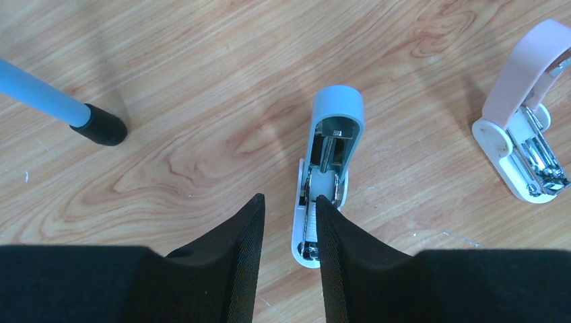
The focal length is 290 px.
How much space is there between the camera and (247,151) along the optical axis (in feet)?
0.60

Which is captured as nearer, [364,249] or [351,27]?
[364,249]

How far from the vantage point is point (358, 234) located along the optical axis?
9.4 cm

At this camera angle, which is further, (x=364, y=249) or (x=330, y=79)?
(x=330, y=79)

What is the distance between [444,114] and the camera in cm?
18.1

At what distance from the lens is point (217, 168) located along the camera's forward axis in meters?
0.18

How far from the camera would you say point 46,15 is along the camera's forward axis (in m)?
0.18

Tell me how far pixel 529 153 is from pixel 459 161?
1.39 inches

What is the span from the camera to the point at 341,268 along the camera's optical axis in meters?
0.07

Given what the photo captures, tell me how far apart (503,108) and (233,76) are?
0.15 m

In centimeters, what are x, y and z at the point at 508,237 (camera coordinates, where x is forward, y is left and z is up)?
(18.2, -13.8, -4.7)

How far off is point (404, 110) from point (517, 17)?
0.09 m

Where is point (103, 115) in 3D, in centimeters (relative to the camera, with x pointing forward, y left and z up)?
(16.5, 10.8, 2.8)

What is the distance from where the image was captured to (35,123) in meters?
0.19

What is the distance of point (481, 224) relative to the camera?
0.597 ft

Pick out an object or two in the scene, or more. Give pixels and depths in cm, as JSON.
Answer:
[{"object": "stapler", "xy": [522, 81], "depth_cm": 12.5}]

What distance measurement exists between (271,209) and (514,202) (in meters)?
0.15
